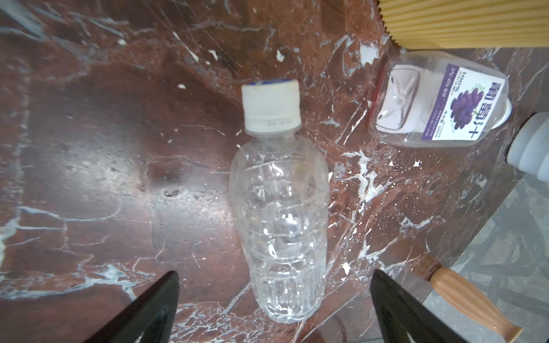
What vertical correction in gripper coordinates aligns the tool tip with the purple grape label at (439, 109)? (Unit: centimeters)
up 6.1
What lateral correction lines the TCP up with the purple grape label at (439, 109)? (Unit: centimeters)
right 13.1
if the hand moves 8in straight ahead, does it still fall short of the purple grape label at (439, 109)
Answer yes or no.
No.
